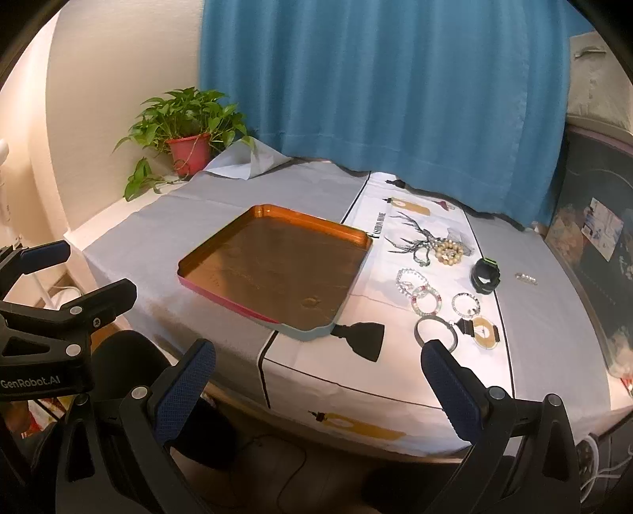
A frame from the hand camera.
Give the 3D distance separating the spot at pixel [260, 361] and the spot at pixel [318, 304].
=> 108 mm
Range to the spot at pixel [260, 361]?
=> 250 mm
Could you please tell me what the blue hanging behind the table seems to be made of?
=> It seems to be made of fabric.
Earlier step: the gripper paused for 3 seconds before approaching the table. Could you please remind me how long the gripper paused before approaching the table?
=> The gripper paused for 3 seconds.
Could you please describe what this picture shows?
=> Black robot grippers frame a cloth-covered table holding a shallow brown tray, a group of bracelets and a watch, and a leafy potted plant, with a blue curtain behind.
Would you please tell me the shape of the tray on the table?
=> The tray is rectangular with rounded corners.
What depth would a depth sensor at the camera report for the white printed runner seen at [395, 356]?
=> 261 mm
